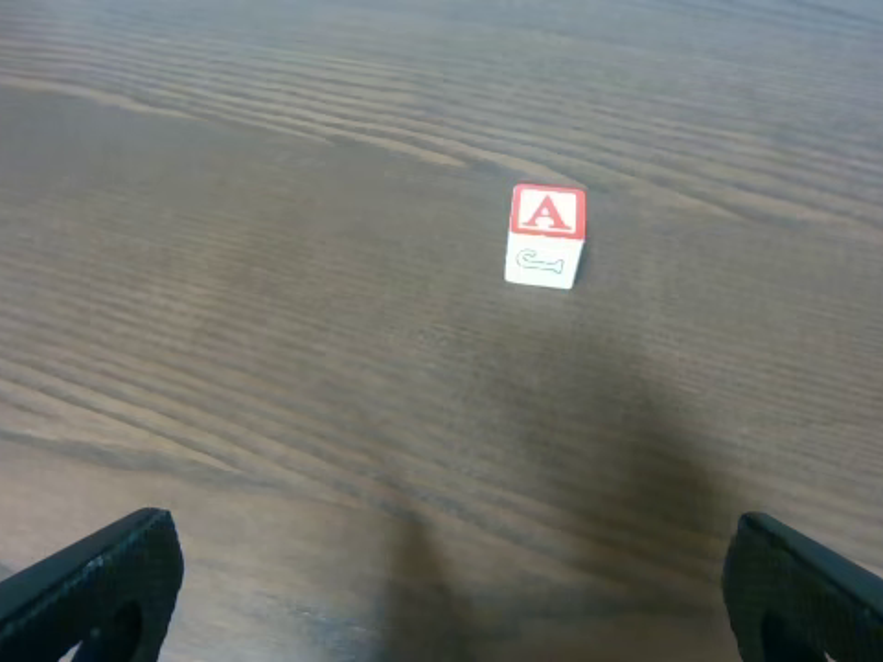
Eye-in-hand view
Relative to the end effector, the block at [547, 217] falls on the right.
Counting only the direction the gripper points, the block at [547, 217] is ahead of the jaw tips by 16.5cm.
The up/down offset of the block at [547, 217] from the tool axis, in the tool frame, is 0.8cm up.
